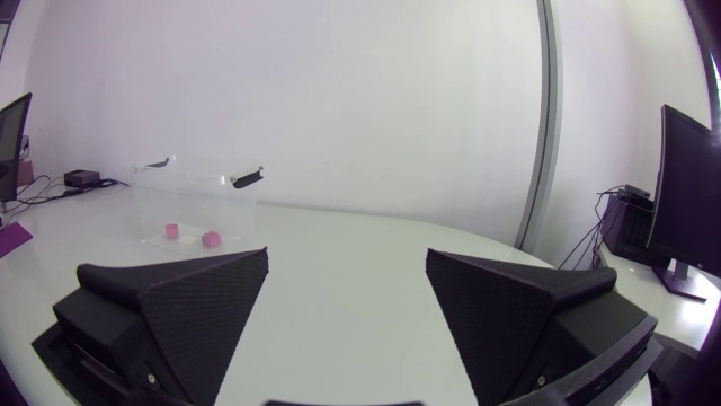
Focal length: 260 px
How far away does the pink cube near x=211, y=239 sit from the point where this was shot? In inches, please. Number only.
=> 16.0
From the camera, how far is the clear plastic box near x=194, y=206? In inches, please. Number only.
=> 15.0
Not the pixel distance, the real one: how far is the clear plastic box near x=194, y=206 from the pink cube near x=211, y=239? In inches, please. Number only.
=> 2.7
